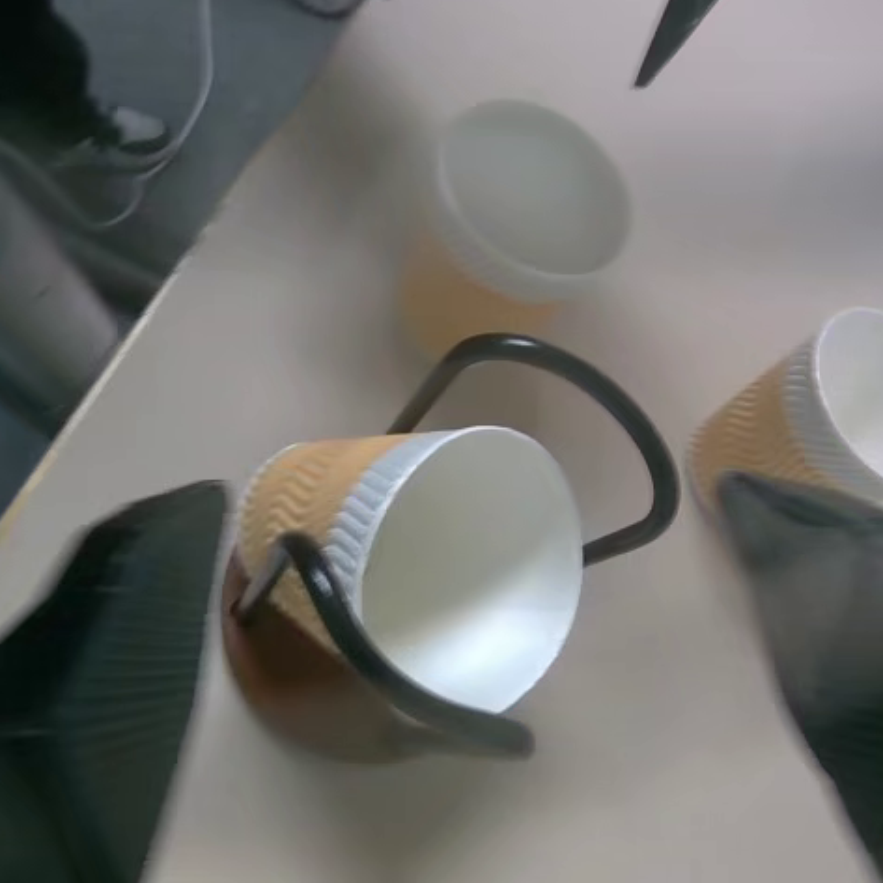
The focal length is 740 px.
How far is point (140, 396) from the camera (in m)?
0.262
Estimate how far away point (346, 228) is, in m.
0.313
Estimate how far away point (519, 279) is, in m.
0.242
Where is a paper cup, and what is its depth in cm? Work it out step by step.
Pixel: (488, 598)
Edge pixels: (296, 446), (571, 623)
Size in pixels = √((571 − 296)² + (623 − 446)²) = 327 px
Actual size ≈ 8.8 cm
Distance = focal length × actual size / size in pixels = 740 × 8.8 / 327 = 19.9 cm
